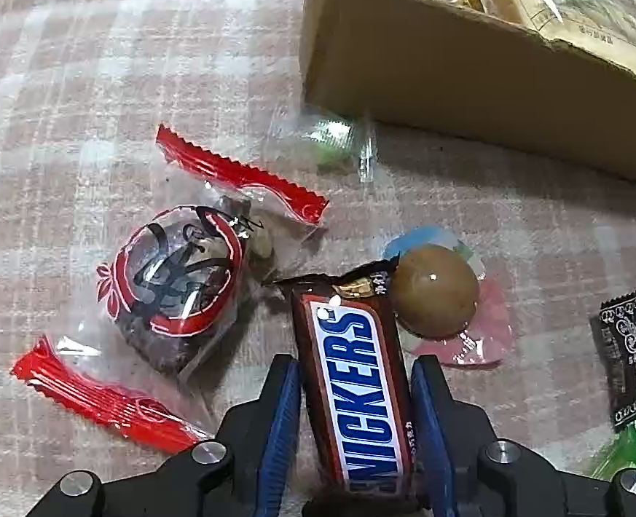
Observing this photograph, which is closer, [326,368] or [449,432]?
[449,432]

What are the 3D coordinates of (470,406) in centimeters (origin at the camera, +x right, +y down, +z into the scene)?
(3.4, 3.4, 9.4)

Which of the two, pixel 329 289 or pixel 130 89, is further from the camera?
pixel 130 89

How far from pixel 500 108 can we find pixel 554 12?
0.189 ft

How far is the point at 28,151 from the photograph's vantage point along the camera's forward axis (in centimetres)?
13.6

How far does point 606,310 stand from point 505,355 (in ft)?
0.15

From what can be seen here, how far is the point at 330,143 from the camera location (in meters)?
0.14

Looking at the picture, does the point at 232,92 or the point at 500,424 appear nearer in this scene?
the point at 500,424

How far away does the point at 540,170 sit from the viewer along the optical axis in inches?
6.45

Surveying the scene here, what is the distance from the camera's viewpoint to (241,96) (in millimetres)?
155

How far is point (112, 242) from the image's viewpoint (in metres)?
0.13

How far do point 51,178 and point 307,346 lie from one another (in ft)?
0.35

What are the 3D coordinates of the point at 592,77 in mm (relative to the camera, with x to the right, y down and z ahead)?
(81, -55, 108)

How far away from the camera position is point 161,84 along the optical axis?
0.15m

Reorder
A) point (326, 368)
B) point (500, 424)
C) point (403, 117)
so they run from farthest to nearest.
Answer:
1. point (403, 117)
2. point (500, 424)
3. point (326, 368)

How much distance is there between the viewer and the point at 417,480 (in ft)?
0.33

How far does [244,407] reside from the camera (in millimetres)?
96

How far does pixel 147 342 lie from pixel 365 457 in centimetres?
5.8

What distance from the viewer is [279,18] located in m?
0.17

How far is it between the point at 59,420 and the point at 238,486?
0.08 metres

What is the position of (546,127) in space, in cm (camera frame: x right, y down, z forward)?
(8.2, -4.8, 14.3)

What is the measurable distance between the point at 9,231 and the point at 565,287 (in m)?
0.20

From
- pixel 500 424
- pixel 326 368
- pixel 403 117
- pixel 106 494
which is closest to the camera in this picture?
pixel 106 494
